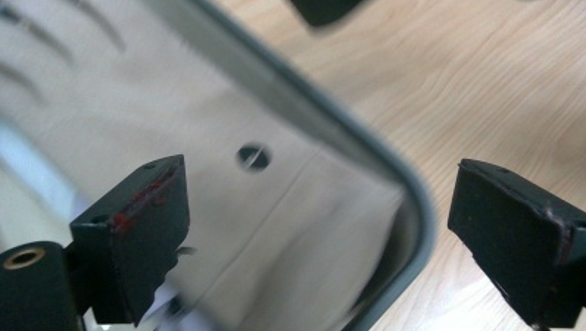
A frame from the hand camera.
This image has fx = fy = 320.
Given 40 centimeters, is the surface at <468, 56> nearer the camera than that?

Yes

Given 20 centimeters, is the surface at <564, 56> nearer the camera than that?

No

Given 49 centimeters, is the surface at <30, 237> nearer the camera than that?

Yes

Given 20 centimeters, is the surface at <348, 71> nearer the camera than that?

No

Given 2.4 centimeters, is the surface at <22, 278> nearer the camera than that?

No

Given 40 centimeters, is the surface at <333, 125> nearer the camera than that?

Yes

